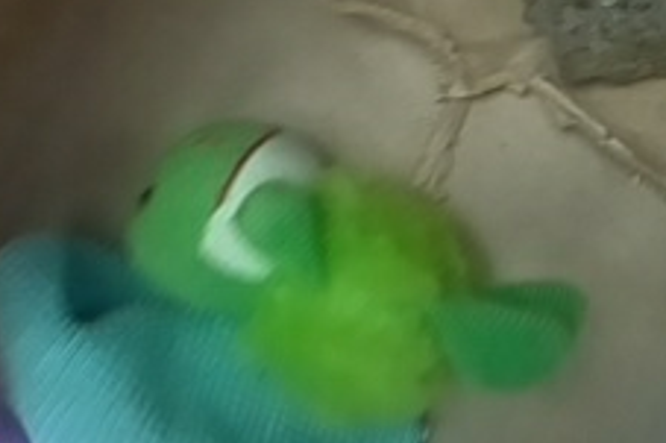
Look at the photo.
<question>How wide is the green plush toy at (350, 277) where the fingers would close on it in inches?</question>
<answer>1.6 in</answer>
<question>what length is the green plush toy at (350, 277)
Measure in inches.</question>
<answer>About 2.8 in, I think.</answer>
